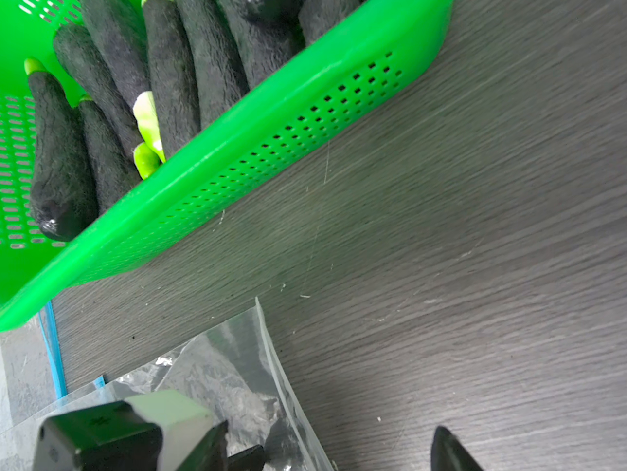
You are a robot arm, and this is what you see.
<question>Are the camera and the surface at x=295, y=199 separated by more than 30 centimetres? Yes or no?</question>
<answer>No</answer>
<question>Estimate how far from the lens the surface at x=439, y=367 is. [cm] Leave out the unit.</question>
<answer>16.4</answer>
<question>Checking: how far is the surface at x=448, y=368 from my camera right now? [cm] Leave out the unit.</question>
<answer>16.2</answer>
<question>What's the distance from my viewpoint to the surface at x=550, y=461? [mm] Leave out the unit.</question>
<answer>137</answer>
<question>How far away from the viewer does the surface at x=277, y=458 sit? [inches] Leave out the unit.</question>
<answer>8.4</answer>
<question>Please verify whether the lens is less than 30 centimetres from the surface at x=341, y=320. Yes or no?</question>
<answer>Yes</answer>
